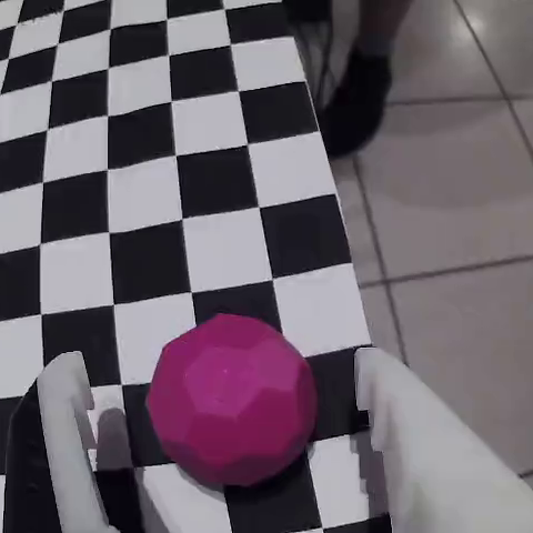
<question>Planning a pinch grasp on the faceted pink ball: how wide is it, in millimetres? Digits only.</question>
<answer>33</answer>
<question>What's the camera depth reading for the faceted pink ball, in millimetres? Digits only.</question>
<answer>105</answer>
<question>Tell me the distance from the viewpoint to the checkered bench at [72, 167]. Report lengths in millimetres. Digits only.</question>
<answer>163</answer>
